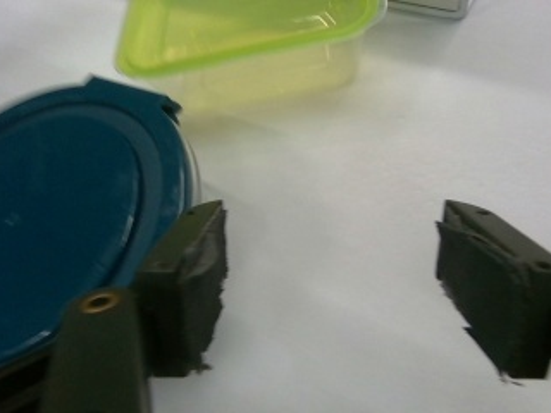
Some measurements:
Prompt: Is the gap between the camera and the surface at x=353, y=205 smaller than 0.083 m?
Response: no

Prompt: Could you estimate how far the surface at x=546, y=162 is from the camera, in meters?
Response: Maybe 0.182 m.

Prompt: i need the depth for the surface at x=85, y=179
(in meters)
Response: The camera is 0.159 m from the surface at x=85, y=179.

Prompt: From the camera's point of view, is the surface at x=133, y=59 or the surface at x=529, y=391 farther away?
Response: The surface at x=133, y=59 is the farther one.

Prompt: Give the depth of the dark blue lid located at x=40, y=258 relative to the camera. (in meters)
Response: It's roughly 0.146 m from the lens.

